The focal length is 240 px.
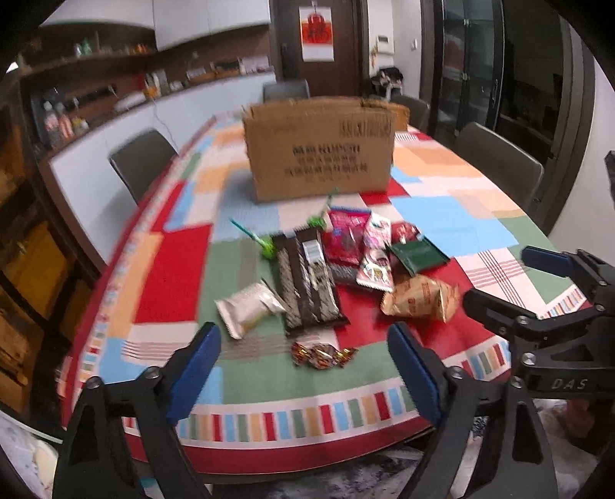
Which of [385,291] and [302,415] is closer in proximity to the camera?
[302,415]

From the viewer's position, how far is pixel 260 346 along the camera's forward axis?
21.9cm

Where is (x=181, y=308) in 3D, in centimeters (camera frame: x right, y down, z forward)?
(-14.7, 5.7, 25.1)

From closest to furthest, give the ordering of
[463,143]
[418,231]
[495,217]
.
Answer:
[418,231] → [495,217] → [463,143]

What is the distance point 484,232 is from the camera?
315 mm

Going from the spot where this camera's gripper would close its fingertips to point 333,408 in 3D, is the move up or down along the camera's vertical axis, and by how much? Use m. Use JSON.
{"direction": "down", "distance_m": 0.091}

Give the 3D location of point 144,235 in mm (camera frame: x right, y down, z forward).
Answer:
(-288, -45, 354)

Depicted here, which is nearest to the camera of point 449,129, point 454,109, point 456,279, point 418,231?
point 456,279

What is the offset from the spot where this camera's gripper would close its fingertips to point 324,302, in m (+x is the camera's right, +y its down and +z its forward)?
(0.020, 0.006, 0.098)

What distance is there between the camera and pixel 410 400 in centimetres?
16.8

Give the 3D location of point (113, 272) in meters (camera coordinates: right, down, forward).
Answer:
(-0.315, 0.019, 0.295)

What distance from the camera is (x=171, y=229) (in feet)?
1.184

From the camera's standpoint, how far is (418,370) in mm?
76

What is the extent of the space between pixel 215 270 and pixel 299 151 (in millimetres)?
207

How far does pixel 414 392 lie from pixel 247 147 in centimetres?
34.2

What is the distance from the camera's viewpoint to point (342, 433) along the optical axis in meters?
0.156

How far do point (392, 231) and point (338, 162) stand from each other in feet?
0.437

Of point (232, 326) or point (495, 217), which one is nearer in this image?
point (232, 326)

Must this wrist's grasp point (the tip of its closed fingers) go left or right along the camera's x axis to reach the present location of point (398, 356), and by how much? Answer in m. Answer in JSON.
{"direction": "right", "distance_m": 0.045}

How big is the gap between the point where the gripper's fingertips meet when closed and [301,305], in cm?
9.8

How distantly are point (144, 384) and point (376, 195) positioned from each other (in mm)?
411

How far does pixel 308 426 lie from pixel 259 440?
1.72 inches

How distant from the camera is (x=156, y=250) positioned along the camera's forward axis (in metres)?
0.326

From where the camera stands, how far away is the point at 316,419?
6.55 inches

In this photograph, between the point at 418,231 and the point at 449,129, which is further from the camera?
the point at 449,129

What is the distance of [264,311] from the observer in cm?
22.6

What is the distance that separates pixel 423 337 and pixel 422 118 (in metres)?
0.914
